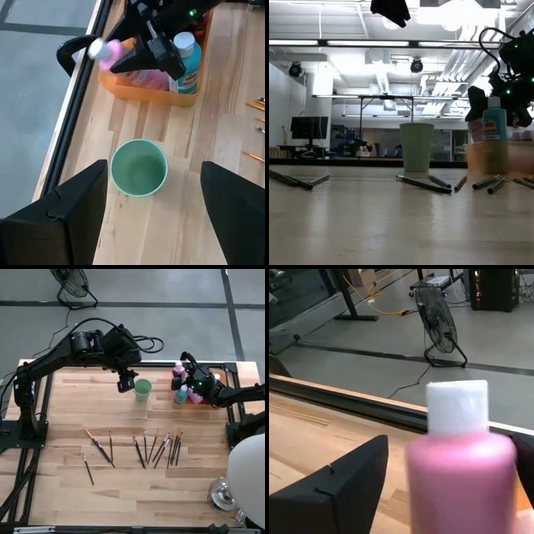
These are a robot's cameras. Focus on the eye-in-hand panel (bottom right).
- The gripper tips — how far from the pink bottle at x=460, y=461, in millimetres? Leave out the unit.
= 29
